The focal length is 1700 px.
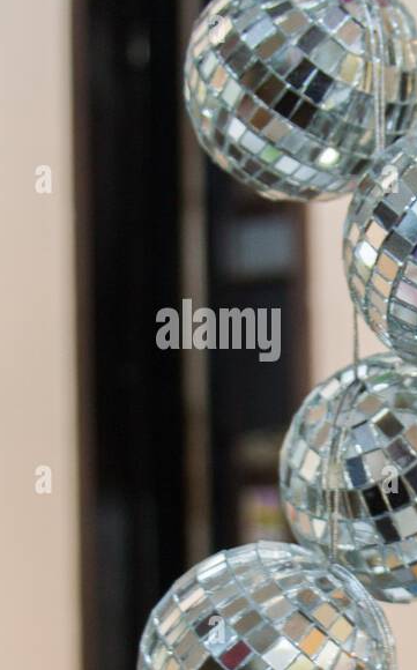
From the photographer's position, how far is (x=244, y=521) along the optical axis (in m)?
3.74

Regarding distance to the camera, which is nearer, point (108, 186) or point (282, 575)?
point (282, 575)

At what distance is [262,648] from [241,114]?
0.84 ft

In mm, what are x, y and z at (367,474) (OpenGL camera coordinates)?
(67, -59, -712)

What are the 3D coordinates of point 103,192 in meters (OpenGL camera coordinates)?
(-0.23, 0.32, -3.80)

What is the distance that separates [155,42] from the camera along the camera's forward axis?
372 cm

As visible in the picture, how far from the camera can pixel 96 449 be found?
3.85m

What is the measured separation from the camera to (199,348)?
12.4 ft

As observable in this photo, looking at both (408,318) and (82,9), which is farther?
(82,9)

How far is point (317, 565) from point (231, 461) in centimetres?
309

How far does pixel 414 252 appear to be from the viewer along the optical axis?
65cm

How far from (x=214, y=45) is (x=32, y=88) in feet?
12.2

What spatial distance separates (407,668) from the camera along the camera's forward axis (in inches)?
148

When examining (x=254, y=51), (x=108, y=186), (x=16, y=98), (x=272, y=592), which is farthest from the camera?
(x=16, y=98)

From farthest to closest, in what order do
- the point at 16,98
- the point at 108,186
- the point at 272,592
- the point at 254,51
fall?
the point at 16,98 > the point at 108,186 > the point at 254,51 > the point at 272,592

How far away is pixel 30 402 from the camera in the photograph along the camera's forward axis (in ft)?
14.2

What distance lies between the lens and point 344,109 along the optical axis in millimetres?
766

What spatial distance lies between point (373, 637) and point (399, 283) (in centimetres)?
14

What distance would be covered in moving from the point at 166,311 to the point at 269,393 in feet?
0.99

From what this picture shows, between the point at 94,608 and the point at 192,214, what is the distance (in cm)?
93

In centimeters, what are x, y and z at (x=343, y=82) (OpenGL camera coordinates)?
(6, 11, -77)

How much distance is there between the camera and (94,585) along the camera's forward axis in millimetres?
3861

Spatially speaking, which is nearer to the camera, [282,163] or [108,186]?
[282,163]
